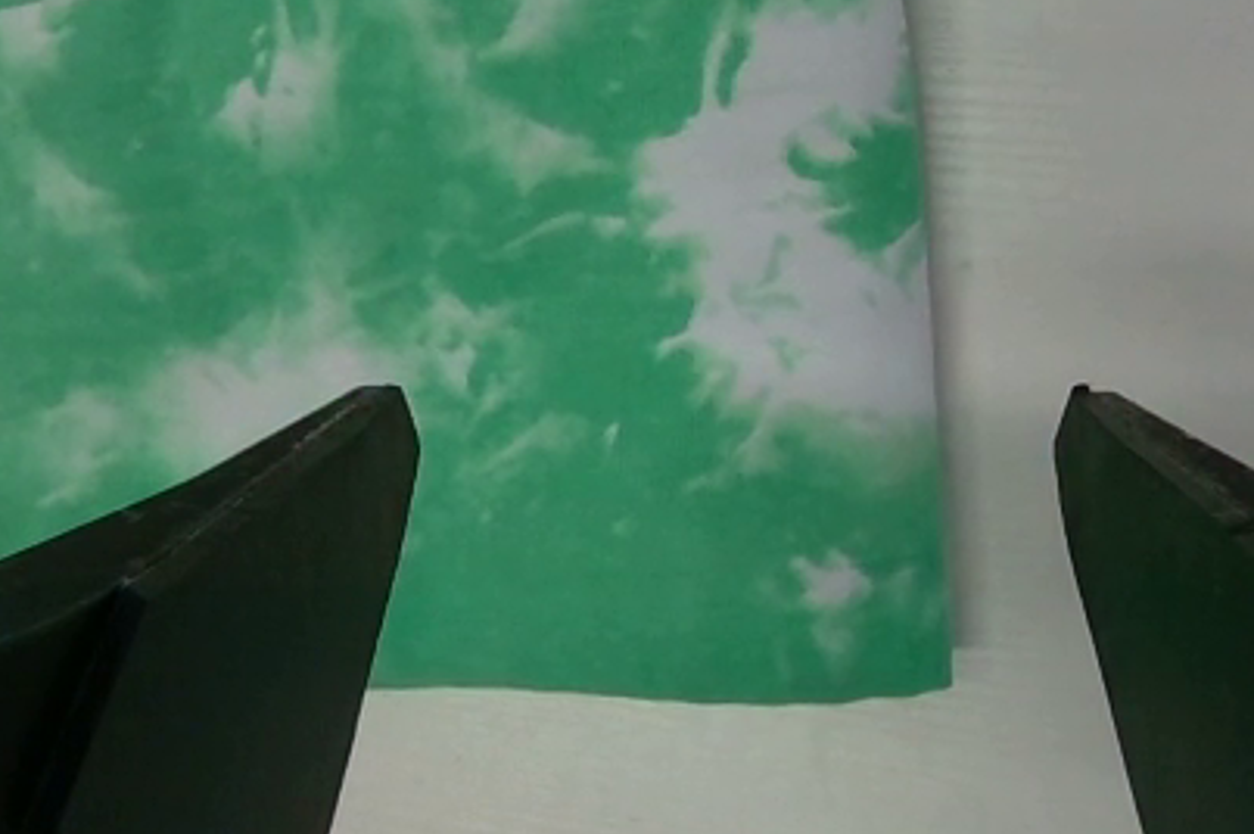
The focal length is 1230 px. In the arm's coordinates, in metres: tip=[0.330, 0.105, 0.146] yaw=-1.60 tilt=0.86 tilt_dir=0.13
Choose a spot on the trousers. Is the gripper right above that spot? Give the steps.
Trousers: at (365, 188)
Where the gripper would land: (838, 333)
Error right in the image ≈ -0.105 m
Error up in the image ≈ 0.032 m
Image right, in the arm's axes = (cos(yaw), sin(yaw)) = (cos(-1.60), sin(-1.60)) = (-0.029, -1.000)
Image up, in the arm's axes = (-sin(yaw), cos(yaw)) = (1.000, -0.029)
Move = error right × image right + error up × image up = -0.105 × (-0.029, -1.000) + 0.032 × (1.000, -0.029) = (0.035, 0.104) m
Target = tip + move = (0.330, 0.105) + (0.035, 0.104) = (0.365, 0.209) m
Distance to move = √(0.035² + 0.104²) = 0.110 m
Lined up (within 0.02 m)? 0.110 ≥ 0.02, so no
